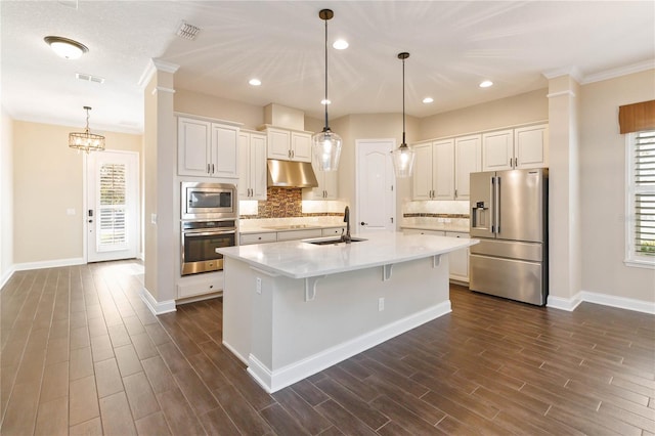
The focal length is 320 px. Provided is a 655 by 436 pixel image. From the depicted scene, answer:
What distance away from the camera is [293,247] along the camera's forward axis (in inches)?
123

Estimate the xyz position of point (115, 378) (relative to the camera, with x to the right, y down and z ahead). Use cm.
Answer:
(-165, 124, 252)

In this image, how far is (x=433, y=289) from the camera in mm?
3865

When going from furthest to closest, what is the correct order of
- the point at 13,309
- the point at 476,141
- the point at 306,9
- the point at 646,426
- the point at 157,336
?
1. the point at 476,141
2. the point at 13,309
3. the point at 157,336
4. the point at 306,9
5. the point at 646,426

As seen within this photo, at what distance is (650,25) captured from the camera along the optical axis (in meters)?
3.09

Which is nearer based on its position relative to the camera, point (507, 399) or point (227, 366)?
point (507, 399)

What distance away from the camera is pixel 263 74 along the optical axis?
4.21m

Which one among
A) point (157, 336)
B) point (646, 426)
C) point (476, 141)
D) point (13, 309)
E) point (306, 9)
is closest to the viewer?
point (646, 426)

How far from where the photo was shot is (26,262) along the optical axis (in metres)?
6.25

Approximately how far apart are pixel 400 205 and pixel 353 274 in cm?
336

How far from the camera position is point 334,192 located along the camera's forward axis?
20.7 ft

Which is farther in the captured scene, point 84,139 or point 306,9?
point 84,139

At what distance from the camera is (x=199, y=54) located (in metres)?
3.63

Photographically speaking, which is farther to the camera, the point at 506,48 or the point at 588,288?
the point at 588,288

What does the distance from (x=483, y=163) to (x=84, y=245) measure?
797 centimetres

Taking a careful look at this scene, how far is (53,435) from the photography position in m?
1.90

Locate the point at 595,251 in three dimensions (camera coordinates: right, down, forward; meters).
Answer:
(3.61, 0.45, 4.38)

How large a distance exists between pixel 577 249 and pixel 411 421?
3785 mm

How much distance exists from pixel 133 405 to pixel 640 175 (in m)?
5.77

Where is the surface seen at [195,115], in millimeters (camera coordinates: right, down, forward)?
(-1873, -1465, 4625)

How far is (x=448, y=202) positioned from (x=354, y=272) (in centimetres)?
383

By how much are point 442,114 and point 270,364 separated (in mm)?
5441

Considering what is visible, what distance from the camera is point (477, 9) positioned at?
2807mm
